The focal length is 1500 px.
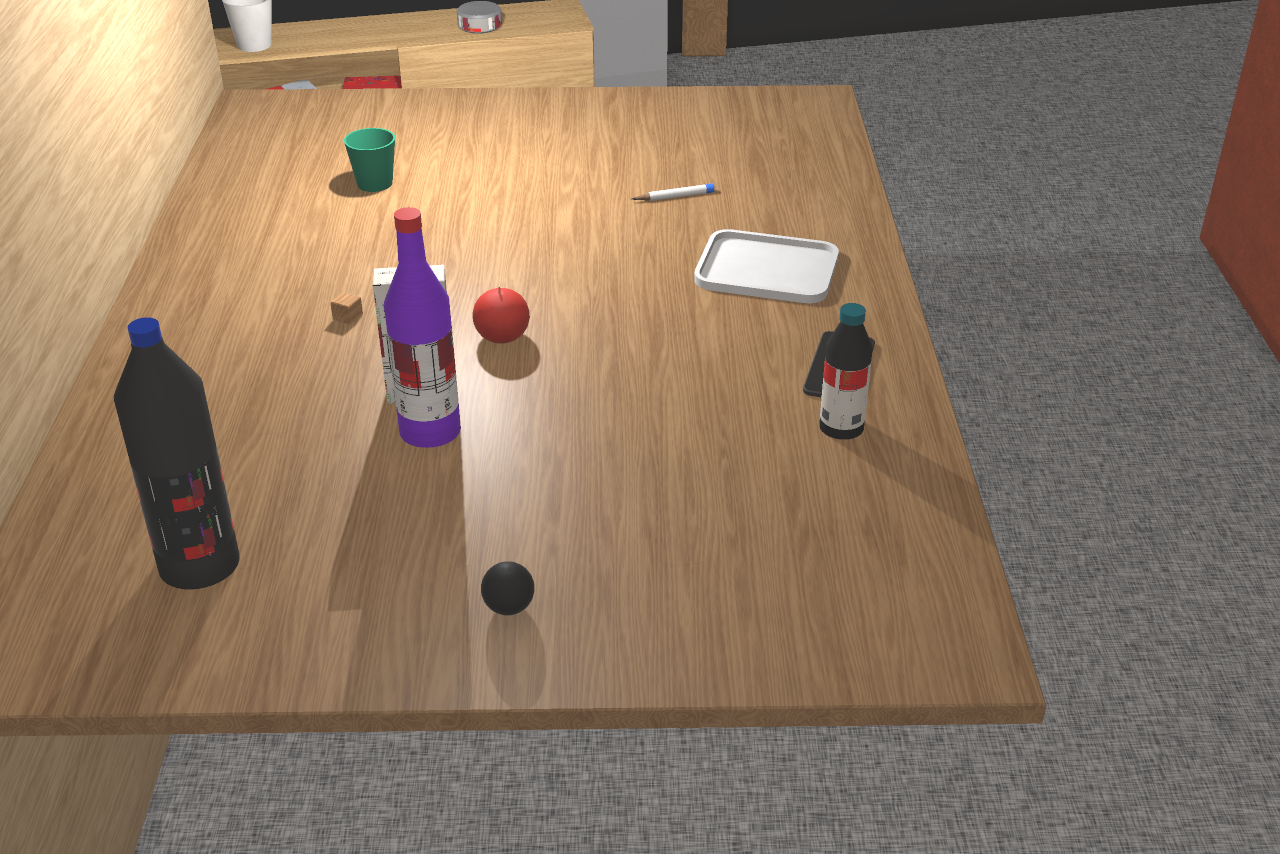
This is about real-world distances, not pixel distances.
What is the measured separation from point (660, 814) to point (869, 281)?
839mm

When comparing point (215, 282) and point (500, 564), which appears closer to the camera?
point (500, 564)

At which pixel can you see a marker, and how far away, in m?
(676, 192), 2.334 m

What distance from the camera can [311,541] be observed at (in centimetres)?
168.5

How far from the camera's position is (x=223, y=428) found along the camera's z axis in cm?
185.7

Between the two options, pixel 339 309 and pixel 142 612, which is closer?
pixel 142 612

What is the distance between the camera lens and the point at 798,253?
2.197 m

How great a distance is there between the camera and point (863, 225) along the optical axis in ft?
7.449

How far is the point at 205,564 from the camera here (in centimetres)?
160.7

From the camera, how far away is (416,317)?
5.622ft

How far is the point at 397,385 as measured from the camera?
5.859 ft

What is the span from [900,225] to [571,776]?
6.129 feet

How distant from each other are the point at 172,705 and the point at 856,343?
85.7 cm

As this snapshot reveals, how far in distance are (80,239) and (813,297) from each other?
3.240 ft

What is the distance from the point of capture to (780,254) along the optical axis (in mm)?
2194

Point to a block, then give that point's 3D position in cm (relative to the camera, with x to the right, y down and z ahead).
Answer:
(346, 308), at (-39.9, -16.1, 203.3)

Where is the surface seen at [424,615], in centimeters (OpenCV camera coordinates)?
(-22.9, 20.0, 158.8)

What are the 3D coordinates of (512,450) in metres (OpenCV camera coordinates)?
(-0.155, 0.029, 1.820)

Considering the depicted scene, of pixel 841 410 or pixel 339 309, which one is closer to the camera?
pixel 841 410
